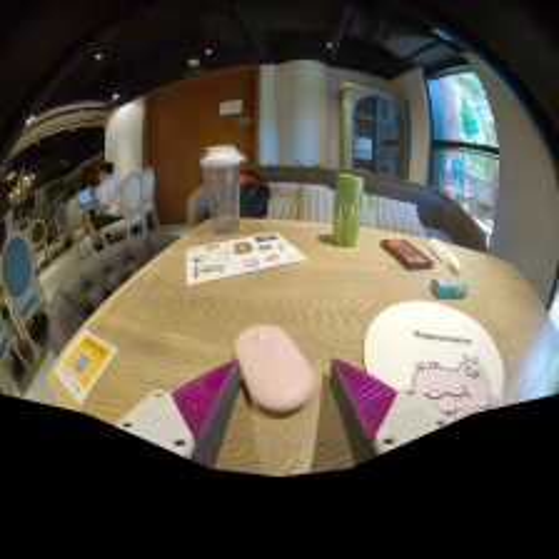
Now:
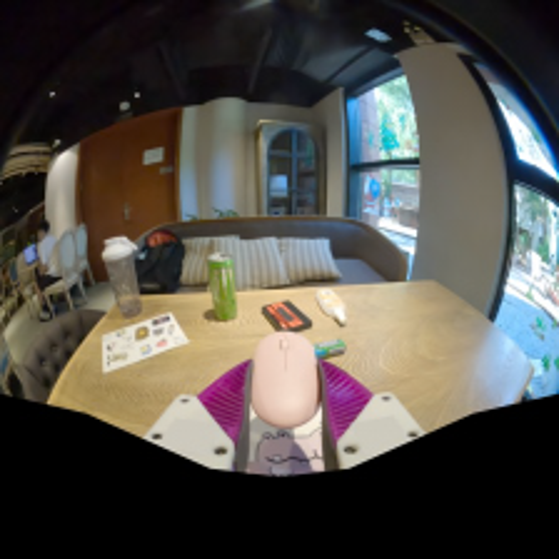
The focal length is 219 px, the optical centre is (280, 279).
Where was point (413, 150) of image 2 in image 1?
[492, 140]
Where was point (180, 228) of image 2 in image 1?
[266, 172]
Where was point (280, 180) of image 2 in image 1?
[365, 143]
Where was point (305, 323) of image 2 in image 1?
[428, 262]
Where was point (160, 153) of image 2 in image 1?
[238, 105]
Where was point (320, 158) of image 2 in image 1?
[404, 129]
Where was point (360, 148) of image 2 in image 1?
[443, 126]
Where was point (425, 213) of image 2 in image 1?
[504, 201]
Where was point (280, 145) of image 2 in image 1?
[365, 110]
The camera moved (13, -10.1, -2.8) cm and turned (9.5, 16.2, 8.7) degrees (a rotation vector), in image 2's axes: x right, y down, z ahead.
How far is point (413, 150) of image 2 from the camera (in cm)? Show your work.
In image 1: (492, 140)
Lens distortion: too large to triangulate
Depth ≈ 133.3 cm
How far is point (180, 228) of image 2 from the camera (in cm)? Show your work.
In image 1: (266, 172)
Lens distortion: too large to triangulate
Depth ≈ 150.0 cm
